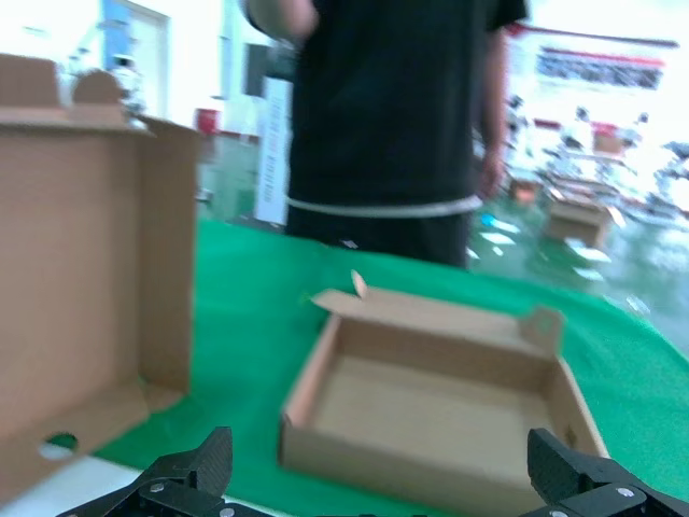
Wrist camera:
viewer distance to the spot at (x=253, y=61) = 750.3 cm
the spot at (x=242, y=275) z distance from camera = 66.0 cm
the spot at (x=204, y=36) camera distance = 709.3 cm
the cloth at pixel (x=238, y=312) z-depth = 54.9 cm
